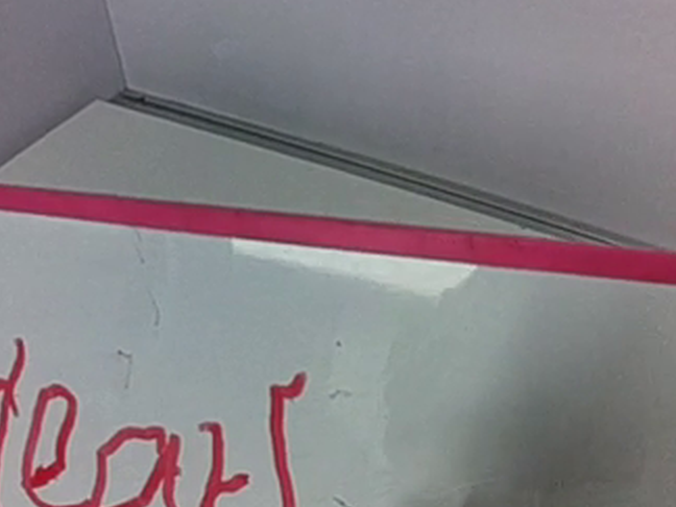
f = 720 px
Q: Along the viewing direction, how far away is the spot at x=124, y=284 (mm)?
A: approximately 144 millimeters
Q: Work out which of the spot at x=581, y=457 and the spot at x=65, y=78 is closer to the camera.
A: the spot at x=581, y=457
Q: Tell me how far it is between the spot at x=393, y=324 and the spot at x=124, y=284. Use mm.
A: approximately 56 millimeters
